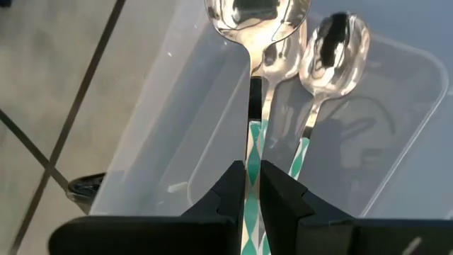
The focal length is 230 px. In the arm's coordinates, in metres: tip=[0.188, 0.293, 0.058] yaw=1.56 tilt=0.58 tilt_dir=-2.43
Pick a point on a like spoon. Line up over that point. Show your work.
Like spoon: at (333, 44)
Going straight down, the gripper lands at: (274, 162)
Error right in the image ≈ 0.039 m
Error up in the image ≈ 0.067 m
Image right, in the arm's axes = (cos(yaw), sin(yaw)) = (cos(1.56), sin(1.56)) = (0.011, 1.000)
Image up, in the arm's axes = (-sin(yaw), cos(yaw)) = (-1.000, 0.011)
Move = error right × image right + error up × image up = 0.039 × (0.011, 1.000) + 0.067 × (-1.000, 0.011) = (-0.067, 0.040) m
Goal = tip + move = (0.188, 0.293) + (-0.067, 0.040) = (0.121, 0.333) m
Distance to move = √((-0.067)² + 0.040²) = 0.078 m
Lined up to begin with (within 0.02 m)? 0.078 ≥ 0.02, so no
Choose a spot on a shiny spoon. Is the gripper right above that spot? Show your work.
Shiny spoon: at (256, 18)
Going straight down, the gripper lands at: (274, 162)
Error right in the image ≈ 0.006 m (measured in the arm's xy plane; from this camera angle, the point appears left of the landing spot)
Error up in the image ≈ 0.071 m
Image right, in the arm's axes = (cos(yaw), sin(yaw)) = (cos(1.56), sin(1.56)) = (0.011, 1.000)
Image up, in the arm's axes = (-sin(yaw), cos(yaw)) = (-1.000, 0.011)
Move = error right × image right + error up × image up = 0.006 × (0.011, 1.000) + 0.071 × (-1.000, 0.011) = (-0.071, 0.007) m
Goal = tip + move = (0.188, 0.293) + (-0.071, 0.007) = (0.117, 0.300) m
Distance to move = √((-0.071)² + 0.007²) = 0.071 m
Lined up (within 0.02 m)? 0.071 ≥ 0.02, so no
